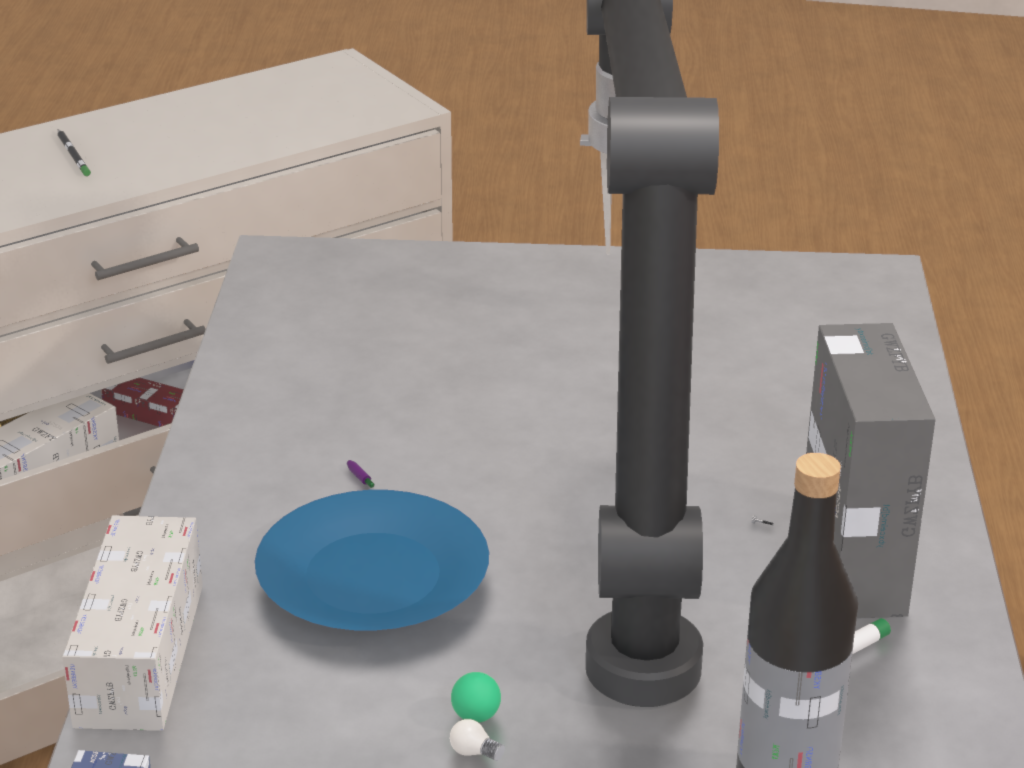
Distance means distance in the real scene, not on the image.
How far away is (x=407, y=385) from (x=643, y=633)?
51.7cm

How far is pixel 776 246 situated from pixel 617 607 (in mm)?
2063

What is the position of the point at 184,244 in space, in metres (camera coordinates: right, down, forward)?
(-0.397, -0.169, 2.449)

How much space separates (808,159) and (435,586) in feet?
7.61

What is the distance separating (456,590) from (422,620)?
5.6 cm

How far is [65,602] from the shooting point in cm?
268.0

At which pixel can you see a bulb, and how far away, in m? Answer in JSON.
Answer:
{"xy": [474, 740], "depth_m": 1.551}

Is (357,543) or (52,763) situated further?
(357,543)

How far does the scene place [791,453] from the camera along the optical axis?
192.8 cm

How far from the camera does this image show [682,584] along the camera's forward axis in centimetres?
156.2

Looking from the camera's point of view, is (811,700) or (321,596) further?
(321,596)

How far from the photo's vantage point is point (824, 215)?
3.69m

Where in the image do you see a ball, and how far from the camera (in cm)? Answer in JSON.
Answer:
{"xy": [476, 697], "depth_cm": 157.6}

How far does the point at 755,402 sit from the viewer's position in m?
2.00

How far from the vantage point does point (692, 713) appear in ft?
5.29

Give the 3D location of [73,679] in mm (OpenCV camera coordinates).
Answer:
(-340, 229, 1564)

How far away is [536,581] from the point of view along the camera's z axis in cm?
175.6

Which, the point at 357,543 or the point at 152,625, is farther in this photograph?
the point at 357,543

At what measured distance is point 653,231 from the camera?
58.51 inches
